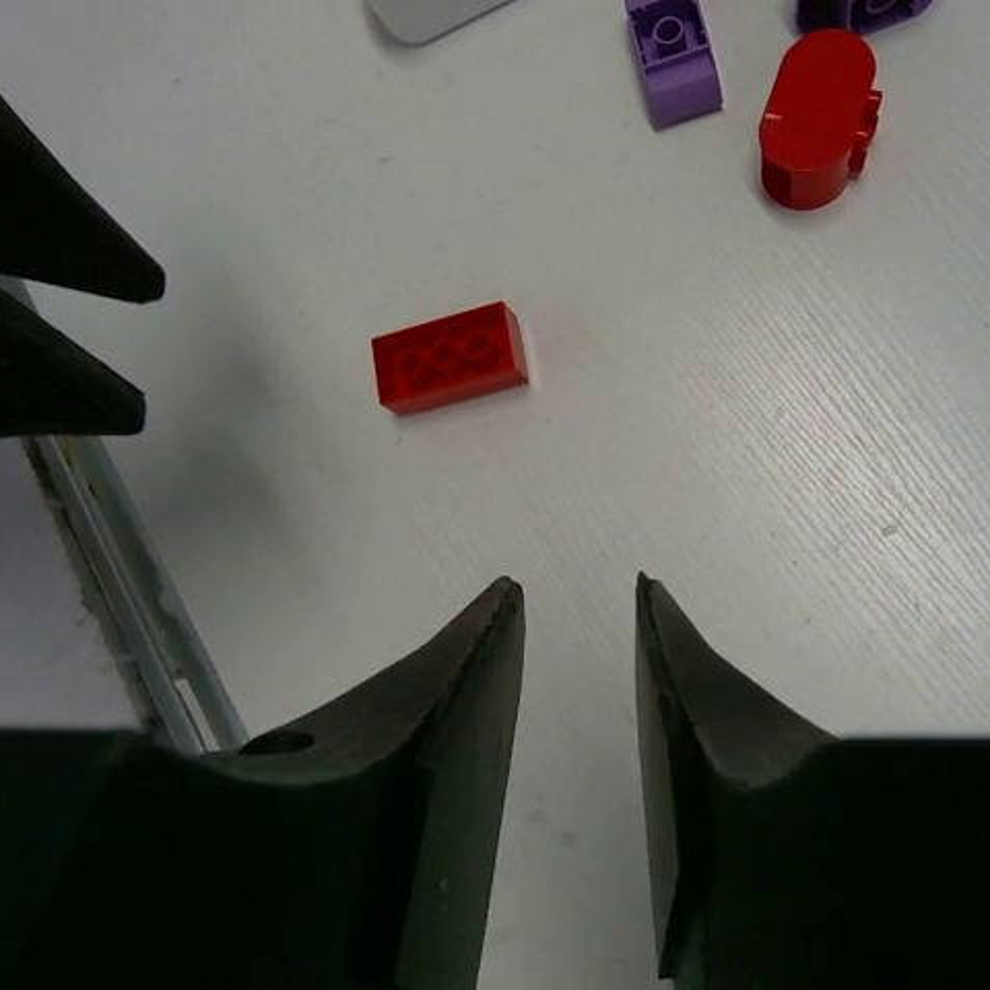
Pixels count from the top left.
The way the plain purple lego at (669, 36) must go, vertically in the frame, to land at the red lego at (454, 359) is down.
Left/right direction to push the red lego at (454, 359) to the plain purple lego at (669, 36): right.
